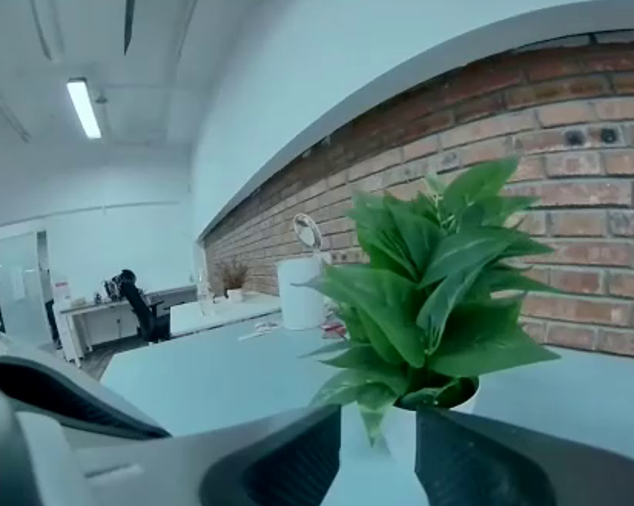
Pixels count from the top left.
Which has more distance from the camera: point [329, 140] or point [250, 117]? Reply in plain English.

When point [250, 117] and point [329, 140] are compared by camera distance, the farther is point [250, 117].

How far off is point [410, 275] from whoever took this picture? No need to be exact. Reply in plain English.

The image puts point [410, 275] at a depth of 15 centimeters.

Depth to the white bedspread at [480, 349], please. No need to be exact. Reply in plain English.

There isn't a white bedspread in this view.

